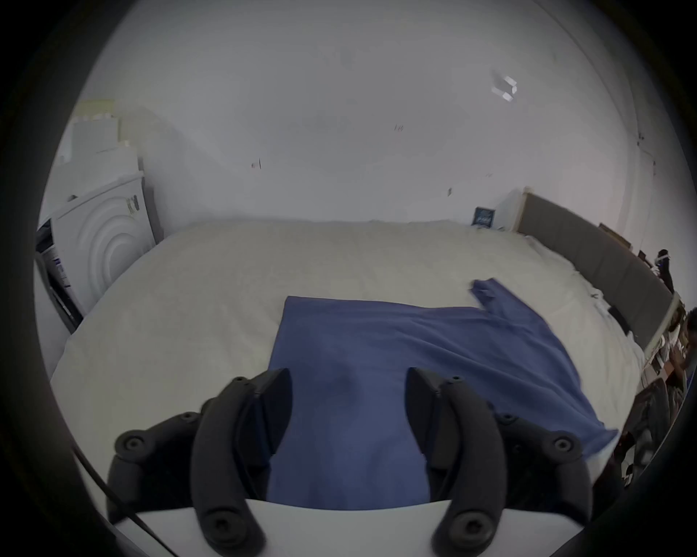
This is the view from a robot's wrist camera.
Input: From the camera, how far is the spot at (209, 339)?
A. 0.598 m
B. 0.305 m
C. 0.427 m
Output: B
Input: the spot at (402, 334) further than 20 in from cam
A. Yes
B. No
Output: B
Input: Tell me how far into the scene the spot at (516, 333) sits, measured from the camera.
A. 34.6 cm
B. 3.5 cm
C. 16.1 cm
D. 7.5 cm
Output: A
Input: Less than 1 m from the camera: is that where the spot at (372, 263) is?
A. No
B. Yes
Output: B
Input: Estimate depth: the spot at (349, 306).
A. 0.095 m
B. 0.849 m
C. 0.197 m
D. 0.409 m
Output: D
